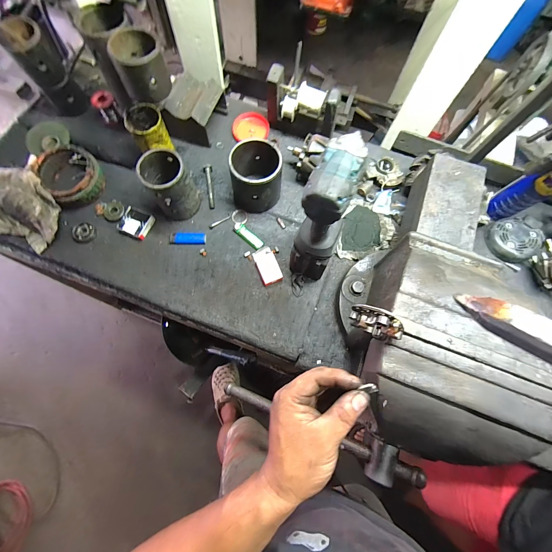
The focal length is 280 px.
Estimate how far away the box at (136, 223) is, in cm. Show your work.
Endpoints: (121, 217), (150, 230)
True size: about 7.1 cm
Size in pixels = sqrt((150 - 121)^2 + (230 - 217)^2) = 32 px
Depth = focal length * true size / size in pixels = 280 * 7.1 / 32 = 62.1 cm
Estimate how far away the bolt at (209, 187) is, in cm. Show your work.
Endpoints: (207, 165), (210, 209)
True size: about 10.5 cm
Size in pixels = sqrt((210 - 207)^2 + (209 - 165)^2) = 44 px
Depth = focal length * true size / size in pixels = 280 * 10.5 / 44 = 66.8 cm
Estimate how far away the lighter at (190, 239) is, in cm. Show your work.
Endpoints: (170, 238), (206, 238)
True size: about 8.1 cm
Size in pixels = 206 - 170 = 36 px
Depth = focal length * true size / size in pixels = 280 * 8.1 / 36 = 63.0 cm
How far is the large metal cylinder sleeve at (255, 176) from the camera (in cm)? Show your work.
Endpoints: (255, 139), (255, 213)
True size: about 16.2 cm
Size in pixels = 213 - 139 = 74 px
Depth = focal length * true size / size in pixels = 280 * 16.2 / 74 = 61.3 cm
